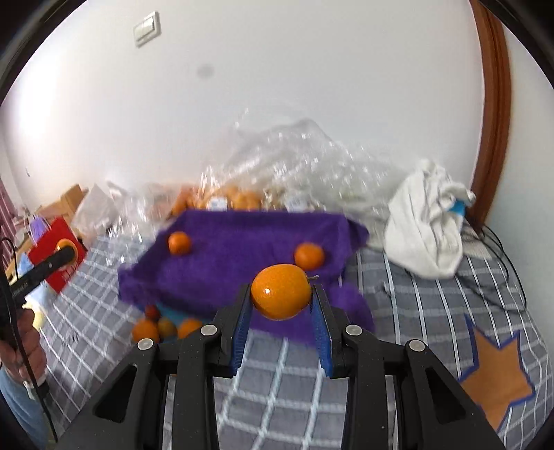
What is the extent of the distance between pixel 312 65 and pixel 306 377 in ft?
1.648

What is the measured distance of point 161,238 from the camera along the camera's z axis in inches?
14.32

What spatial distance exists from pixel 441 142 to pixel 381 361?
1.677 feet

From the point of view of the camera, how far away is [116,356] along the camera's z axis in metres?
0.198

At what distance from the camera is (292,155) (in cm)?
43.5

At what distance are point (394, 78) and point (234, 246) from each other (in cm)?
46.2

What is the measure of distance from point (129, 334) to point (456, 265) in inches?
19.46

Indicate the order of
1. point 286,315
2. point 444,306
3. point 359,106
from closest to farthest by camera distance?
point 286,315 → point 444,306 → point 359,106

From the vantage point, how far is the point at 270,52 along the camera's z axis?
31.3 centimetres

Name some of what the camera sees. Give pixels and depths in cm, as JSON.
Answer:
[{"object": "grey checked sheet", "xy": [416, 312], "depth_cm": 22.0}]

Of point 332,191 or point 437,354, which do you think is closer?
point 437,354

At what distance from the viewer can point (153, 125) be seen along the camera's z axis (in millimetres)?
452

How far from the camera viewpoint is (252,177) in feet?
1.536

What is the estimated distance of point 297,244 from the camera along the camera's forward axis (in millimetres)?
352

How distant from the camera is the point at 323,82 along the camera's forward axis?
0.342 m

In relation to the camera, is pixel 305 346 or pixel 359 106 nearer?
pixel 305 346

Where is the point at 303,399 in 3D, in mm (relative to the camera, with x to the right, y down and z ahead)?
(23, 162, 165)

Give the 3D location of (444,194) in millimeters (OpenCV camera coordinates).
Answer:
(250, -63, 253)
